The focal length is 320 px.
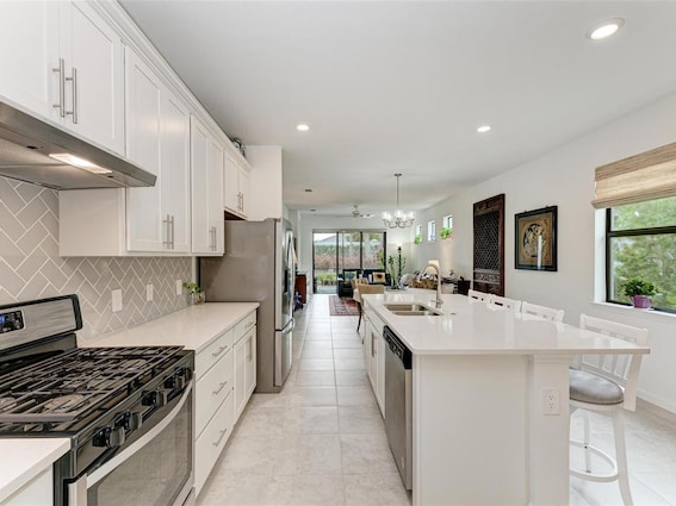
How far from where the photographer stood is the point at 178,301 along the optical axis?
8.86ft

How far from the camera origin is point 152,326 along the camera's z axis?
2074mm

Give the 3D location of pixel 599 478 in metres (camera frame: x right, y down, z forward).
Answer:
(1.35, 1.17, 1.70)

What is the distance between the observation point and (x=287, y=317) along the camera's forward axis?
349 centimetres

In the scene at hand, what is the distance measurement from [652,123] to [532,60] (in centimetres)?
167

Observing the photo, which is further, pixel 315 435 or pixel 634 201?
pixel 634 201

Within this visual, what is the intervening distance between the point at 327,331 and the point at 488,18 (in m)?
4.90

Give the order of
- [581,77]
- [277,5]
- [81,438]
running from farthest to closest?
[581,77]
[277,5]
[81,438]

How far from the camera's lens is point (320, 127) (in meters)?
3.34

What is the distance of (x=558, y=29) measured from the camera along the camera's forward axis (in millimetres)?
1916

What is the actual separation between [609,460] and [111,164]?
2.90m

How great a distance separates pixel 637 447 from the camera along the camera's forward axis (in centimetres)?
231

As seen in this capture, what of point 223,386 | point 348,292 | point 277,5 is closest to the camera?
point 277,5

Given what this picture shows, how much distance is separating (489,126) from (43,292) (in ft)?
12.6

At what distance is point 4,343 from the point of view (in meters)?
1.22

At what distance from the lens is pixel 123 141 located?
1474 millimetres

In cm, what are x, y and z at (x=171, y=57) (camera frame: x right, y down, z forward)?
(-112, -130, 212)

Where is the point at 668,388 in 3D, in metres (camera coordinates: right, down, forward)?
(2.87, 1.18, 2.87)

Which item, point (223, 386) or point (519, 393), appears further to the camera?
point (223, 386)

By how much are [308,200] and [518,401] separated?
22.6 ft

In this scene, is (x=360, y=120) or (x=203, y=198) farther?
(x=360, y=120)

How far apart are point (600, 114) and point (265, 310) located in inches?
148

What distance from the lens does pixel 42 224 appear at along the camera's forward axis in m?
1.45
